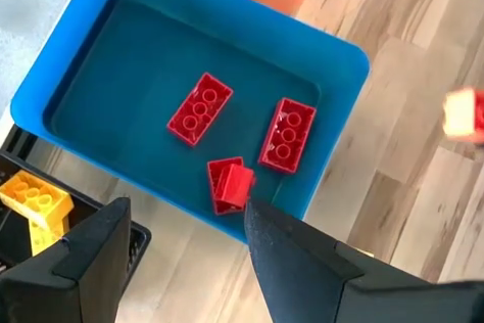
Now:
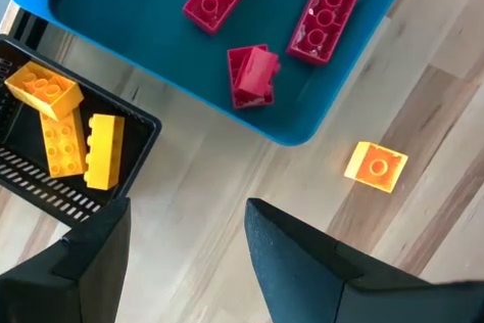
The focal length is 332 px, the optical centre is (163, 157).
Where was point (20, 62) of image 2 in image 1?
[13, 172]
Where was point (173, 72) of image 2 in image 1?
[157, 180]
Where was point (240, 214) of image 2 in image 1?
[226, 316]
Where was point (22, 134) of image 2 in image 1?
[8, 240]
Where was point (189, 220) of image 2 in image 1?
out of view
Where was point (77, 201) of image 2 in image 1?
hidden
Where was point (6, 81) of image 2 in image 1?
out of view
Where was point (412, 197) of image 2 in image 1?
hidden
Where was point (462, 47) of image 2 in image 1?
[399, 158]
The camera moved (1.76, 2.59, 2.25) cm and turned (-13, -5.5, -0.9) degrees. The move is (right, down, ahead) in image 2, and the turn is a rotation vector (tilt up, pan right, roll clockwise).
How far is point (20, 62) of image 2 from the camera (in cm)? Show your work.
Same point in image 1: (13, 172)
Lens distortion: small
With the camera's turn undone = (13, 172) rotated by (13, 5.5, 0.9) degrees = (48, 95)
Shift in y = 95 - 62 = 33 px
Pixels from centre = 95 - 157 = -62 px
Depth = (focal length * move down - pixels from centre * move ahead) / shift = (332 * 2.59 - (-62) * 2.25) / 33 = (859.88 - (-139.5)) / 33 = 999.38 / 33 = 30.3 cm
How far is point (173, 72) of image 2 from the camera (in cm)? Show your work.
Same point in image 1: (157, 180)
Lens distortion: small
With the camera's turn undone = (157, 180) rotated by (13, 5.5, 0.9) degrees = (189, 104)
Shift in y = 104 - 72 = 32 px
Pixels from centre = 104 - 157 = -53 px
Depth = (focal length * move down - pixels from centre * move ahead) / shift = (332 * 2.59 - (-53) * 2.25) / 32 = (859.88 - (-119.25)) / 32 = 979.13 / 32 = 30.6 cm
